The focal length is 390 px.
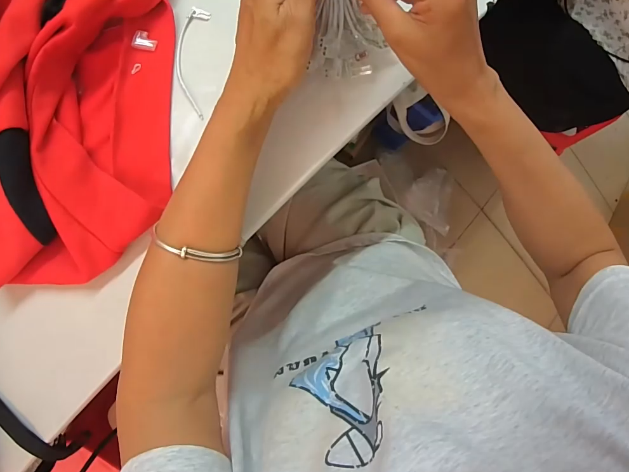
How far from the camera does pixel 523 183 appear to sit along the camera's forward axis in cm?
26.5

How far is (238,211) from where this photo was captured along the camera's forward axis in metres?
0.26

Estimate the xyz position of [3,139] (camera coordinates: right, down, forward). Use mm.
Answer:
(-255, -73, 236)

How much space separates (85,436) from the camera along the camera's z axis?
30.2 centimetres

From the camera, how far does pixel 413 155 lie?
109.0cm

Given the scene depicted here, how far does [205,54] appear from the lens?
302 mm

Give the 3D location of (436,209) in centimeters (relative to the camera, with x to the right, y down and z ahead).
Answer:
(36.0, -7.4, 111.7)

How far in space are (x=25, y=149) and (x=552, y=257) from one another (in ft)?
1.49

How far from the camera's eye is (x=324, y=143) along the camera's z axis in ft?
1.05

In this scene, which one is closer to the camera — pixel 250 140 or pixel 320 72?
pixel 250 140

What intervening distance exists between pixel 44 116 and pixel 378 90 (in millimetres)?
287

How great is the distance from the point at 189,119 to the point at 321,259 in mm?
277

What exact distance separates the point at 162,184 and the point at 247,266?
299mm

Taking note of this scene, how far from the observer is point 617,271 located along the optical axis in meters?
0.24

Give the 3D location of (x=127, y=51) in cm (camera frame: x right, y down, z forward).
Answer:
(-16.2, -15.4, 28.1)

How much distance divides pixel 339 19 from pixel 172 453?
1.087ft

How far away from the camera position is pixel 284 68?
22.9 cm

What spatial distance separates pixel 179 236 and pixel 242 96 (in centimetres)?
9.7

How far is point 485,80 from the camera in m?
0.24
